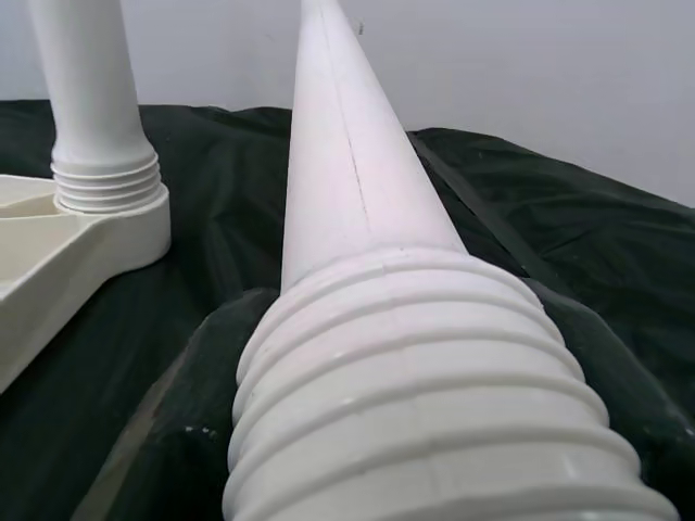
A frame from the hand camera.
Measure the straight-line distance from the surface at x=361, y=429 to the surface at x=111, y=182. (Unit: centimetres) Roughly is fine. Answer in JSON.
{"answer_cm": 20}
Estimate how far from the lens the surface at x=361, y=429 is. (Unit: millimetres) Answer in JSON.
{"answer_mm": 55}
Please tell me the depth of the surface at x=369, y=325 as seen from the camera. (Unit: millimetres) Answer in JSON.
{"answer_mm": 62}
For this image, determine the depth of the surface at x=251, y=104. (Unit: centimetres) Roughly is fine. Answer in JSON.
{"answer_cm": 47}
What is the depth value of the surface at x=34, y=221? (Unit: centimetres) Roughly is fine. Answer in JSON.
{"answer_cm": 20}
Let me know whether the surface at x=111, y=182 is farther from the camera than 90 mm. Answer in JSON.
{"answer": true}
